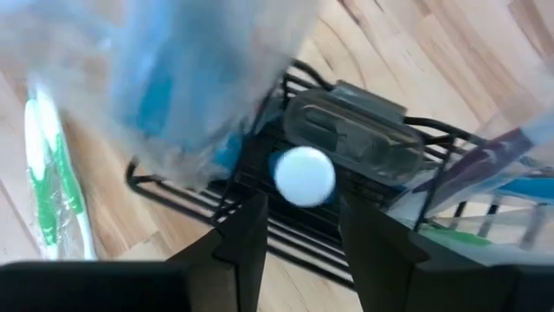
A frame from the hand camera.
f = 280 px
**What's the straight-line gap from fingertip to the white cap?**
The gap between the jaw tips and the white cap is about 1.5 centimetres.

